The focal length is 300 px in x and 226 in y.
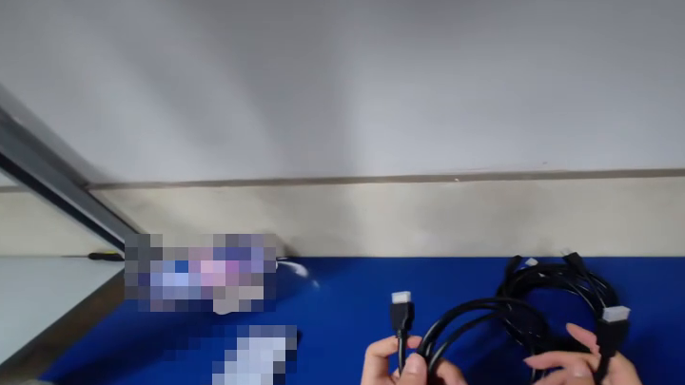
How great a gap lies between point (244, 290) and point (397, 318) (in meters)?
0.319

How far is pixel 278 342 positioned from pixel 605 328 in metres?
0.360

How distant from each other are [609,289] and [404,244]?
11.65 inches

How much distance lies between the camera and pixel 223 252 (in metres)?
0.474

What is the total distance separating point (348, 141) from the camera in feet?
1.266

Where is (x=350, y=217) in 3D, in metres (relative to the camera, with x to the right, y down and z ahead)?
(0.014, 0.052, 0.469)

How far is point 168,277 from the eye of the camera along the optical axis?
439 millimetres

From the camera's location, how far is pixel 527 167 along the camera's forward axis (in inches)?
13.89

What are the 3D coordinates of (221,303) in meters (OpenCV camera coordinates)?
(-0.174, 0.215, 0.451)

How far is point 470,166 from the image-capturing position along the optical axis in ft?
1.208

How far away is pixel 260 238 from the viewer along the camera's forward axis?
49.8 cm

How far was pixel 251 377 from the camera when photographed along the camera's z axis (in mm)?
343

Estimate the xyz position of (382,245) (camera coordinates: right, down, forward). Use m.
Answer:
(0.066, 0.114, 0.486)

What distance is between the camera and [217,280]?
0.455 meters

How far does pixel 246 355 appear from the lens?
0.352 m

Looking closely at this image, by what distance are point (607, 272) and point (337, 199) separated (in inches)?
17.49
